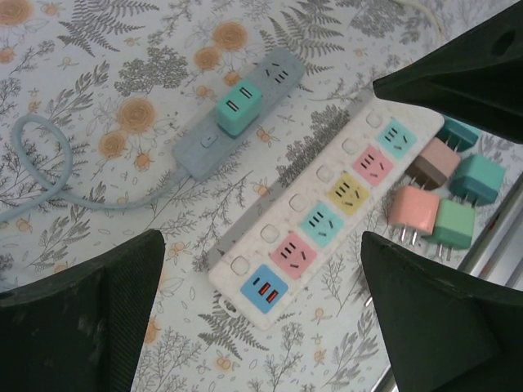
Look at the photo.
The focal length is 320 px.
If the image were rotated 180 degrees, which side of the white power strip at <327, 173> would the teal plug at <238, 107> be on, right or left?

right

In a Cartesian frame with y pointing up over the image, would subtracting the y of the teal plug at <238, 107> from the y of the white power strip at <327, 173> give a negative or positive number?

negative

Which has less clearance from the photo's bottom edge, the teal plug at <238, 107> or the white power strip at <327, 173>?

the white power strip

